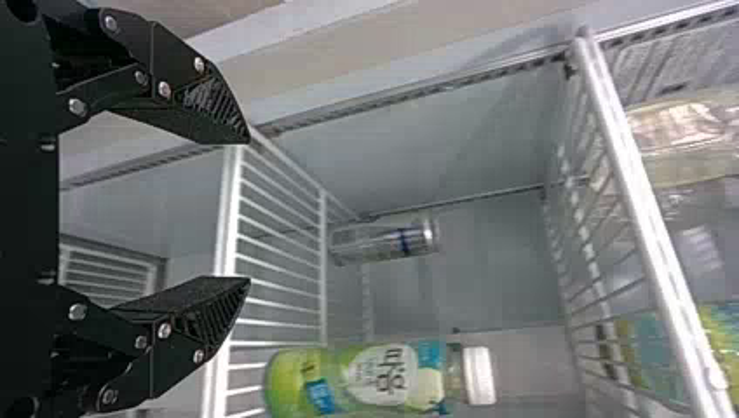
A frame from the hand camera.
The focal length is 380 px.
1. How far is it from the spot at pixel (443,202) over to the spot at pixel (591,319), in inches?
Close to 9.9 inches.
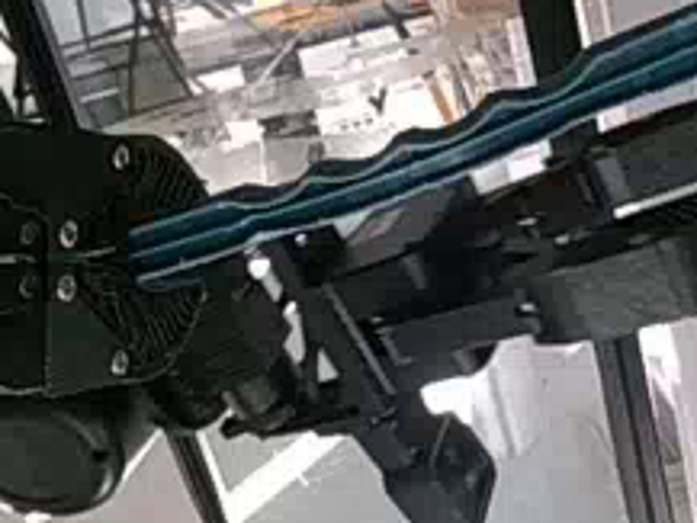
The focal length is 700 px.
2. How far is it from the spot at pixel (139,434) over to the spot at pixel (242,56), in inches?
Close to 16.5 inches.
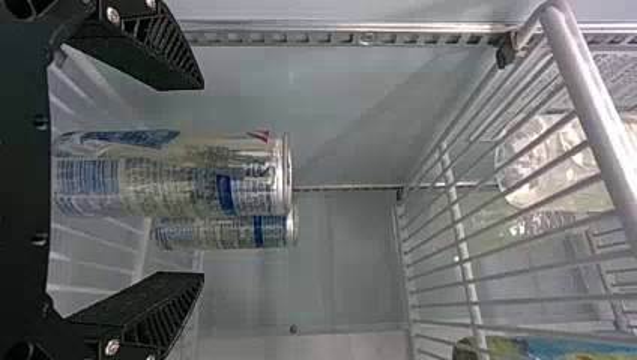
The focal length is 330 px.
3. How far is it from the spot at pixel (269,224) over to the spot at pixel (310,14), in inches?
Close to 7.1 inches.
